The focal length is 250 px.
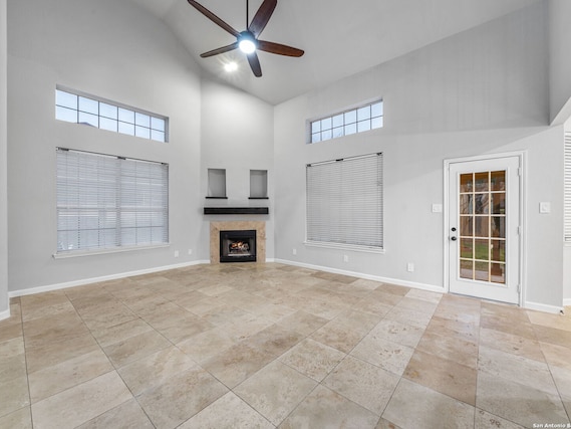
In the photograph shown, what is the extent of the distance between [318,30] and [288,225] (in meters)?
3.73

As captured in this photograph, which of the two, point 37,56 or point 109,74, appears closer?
point 37,56

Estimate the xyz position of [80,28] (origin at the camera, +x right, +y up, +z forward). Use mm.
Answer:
(-3349, 3061, 4317)

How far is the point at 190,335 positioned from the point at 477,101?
456 cm

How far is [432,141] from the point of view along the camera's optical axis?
3672 mm

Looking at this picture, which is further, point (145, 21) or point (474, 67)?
point (145, 21)

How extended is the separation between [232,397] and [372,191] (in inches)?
145

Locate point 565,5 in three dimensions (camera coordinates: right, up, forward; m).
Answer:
(2.68, 1.99, 2.25)

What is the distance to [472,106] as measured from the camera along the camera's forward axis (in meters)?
3.33

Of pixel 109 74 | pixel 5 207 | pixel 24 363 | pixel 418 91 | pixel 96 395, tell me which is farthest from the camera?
pixel 109 74

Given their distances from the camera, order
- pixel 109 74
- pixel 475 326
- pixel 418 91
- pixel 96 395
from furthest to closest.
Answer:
pixel 109 74 → pixel 418 91 → pixel 475 326 → pixel 96 395

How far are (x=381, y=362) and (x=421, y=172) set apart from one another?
290cm

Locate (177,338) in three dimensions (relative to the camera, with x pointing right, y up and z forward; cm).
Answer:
(-104, -119, 249)

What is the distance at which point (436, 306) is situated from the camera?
10.2 ft

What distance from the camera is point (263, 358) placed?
6.94 feet

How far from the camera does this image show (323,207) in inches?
204

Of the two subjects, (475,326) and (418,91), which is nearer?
(475,326)

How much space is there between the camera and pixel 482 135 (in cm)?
327

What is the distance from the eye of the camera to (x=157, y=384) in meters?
1.83

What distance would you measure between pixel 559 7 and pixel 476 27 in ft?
3.28

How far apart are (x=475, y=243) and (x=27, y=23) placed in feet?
23.5

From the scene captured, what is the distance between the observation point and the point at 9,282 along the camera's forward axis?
3746 millimetres

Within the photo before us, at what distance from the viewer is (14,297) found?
3.73m
